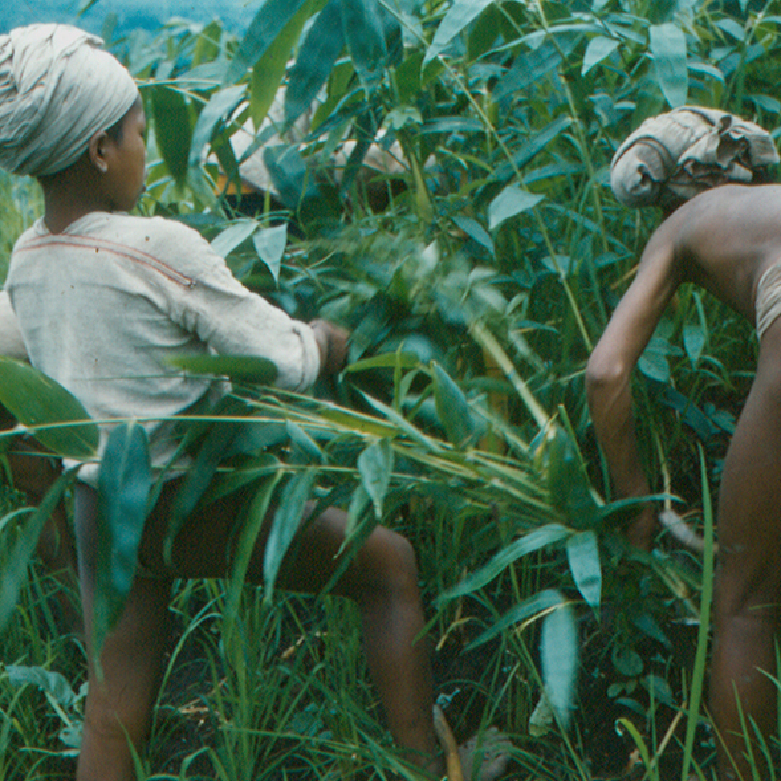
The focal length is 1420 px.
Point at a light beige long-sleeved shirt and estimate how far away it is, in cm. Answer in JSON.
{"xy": [145, 321], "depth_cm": 201.4}
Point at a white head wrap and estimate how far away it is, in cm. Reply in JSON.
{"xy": [39, 96], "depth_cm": 195.8}
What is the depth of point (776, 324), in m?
2.029
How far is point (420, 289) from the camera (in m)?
2.285
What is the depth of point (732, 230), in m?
2.164
